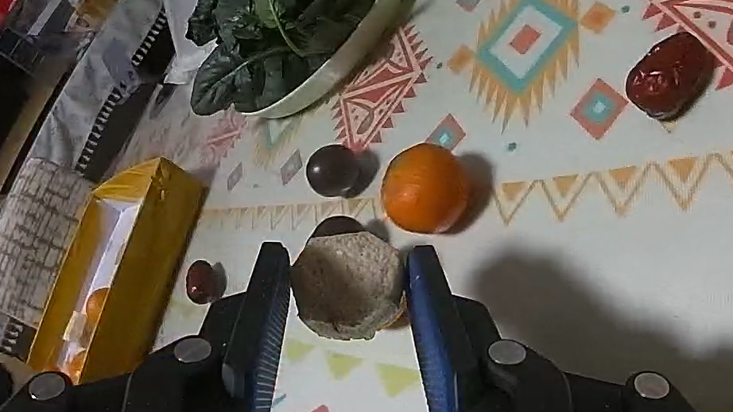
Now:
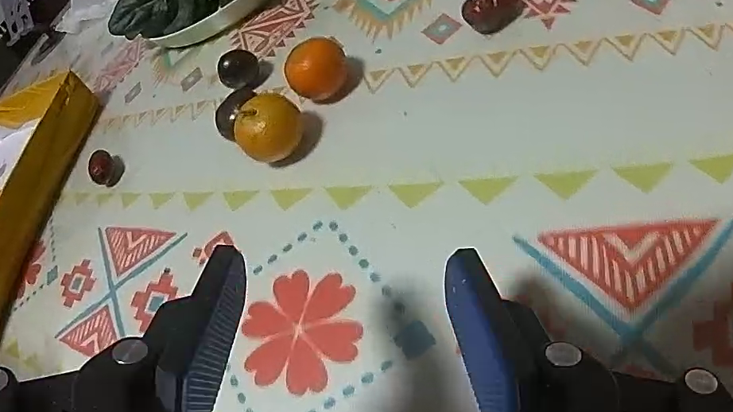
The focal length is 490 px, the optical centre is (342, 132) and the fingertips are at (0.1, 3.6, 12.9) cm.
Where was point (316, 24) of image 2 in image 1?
[428, 92]
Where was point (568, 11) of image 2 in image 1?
out of view
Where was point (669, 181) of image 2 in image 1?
out of view
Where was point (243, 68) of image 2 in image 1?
[339, 173]
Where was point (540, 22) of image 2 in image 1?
out of view
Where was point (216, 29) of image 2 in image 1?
[316, 94]
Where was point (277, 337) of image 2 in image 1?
out of view
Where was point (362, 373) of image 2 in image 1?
out of view
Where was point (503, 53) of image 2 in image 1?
[692, 161]
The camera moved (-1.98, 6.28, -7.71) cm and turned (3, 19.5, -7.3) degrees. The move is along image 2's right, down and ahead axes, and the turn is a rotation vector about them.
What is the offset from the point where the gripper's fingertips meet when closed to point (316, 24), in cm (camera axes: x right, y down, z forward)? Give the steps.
In image 1: (428, 92)
Lens distortion: small
With the camera's turn undone = (428, 92) rotated by (-3, -19.5, 7.3) degrees = (263, 118)
Parallax in y = 118 - 24 = 94 px
Pixels from centre = 118 - 132 = -14 px
Depth = (focal length * move down - pixels from centre * move ahead) / parallax = (490 * 6.28 - (-14) * (-7.71)) / 94 = (3077.2 - 107.94) / 94 = 2969.26 / 94 = 31.6 cm
Right of the camera = (x - centre x) * depth / focal length = (316 - 342) * 31.6 / 490 = -1.7 cm
Down from the camera = (y - centre y) * depth / focal length = (24 - 132) * 31.6 / 490 = -7.0 cm
Offset = (right, down, depth) - fingertips = (-1.7, -7.0, 31.6) - (0.1, 3.6, 12.9) = (-1.8, -10.6, 18.7) cm
Between the fingers? no
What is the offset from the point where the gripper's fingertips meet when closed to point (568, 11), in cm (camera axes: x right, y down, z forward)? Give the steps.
In image 1: out of view, so can't triangulate
Estimated depth: about 21.8 cm
Right of the camera: about 11.2 cm
Down from the camera: about -6.0 cm
Offset = (right, down, depth) - fingertips = (11.2, -6.0, 21.8) - (0.1, 3.6, 12.9) = (11.1, -9.6, 8.9) cm
Between the fingers? no
